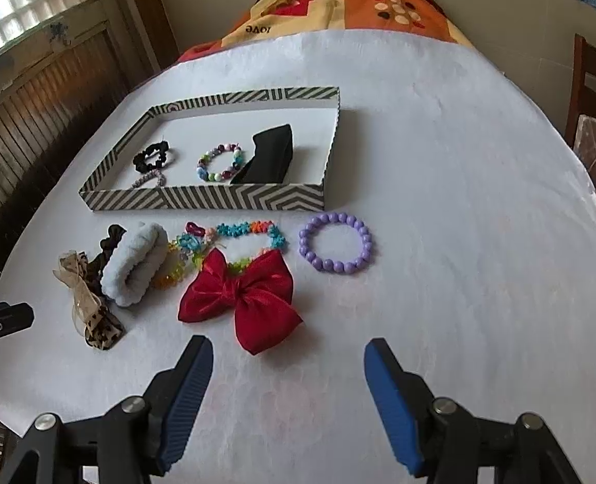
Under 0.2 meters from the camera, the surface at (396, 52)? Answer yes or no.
no

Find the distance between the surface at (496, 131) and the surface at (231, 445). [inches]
19.7

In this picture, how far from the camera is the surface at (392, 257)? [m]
0.270

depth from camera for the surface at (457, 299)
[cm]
23.6

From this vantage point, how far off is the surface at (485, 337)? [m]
0.212

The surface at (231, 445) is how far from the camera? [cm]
18.6

